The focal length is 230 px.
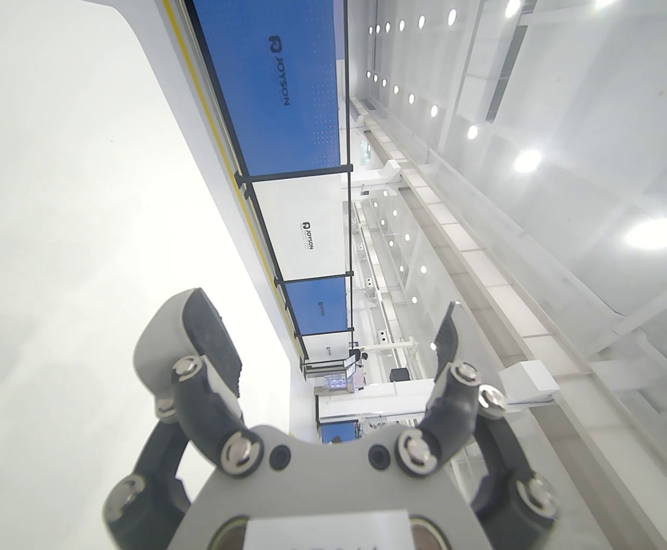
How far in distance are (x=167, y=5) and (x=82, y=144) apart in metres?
1.69

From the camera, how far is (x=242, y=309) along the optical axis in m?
0.52

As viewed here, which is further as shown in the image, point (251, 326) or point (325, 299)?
point (325, 299)

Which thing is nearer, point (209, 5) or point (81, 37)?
point (81, 37)

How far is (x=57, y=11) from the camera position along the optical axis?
0.18 metres

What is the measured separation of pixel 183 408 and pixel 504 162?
474.2 centimetres

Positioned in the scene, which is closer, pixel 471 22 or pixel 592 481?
pixel 592 481

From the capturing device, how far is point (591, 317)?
2664 mm

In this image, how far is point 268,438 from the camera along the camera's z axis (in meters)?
0.06

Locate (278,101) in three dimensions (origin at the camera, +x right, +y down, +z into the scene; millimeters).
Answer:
(-303, -1103, 1430)

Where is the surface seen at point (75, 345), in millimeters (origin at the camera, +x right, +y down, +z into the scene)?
(-191, 50, 176)

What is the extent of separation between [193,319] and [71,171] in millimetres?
195

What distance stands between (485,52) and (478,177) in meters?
1.76

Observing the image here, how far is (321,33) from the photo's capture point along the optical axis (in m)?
1.25

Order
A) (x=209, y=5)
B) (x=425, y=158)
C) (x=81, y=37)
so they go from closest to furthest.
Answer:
1. (x=81, y=37)
2. (x=209, y=5)
3. (x=425, y=158)

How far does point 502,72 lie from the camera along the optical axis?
3.41 metres

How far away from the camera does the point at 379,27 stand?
231.07 inches

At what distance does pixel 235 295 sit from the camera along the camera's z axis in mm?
485

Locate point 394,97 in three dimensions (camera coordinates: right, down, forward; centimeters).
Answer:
(172.6, -470.5, 596.5)

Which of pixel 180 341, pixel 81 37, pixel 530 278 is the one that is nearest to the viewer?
pixel 180 341

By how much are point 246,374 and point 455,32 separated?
6134 mm

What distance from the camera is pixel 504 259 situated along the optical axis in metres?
3.61

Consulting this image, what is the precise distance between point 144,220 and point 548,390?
3663 mm
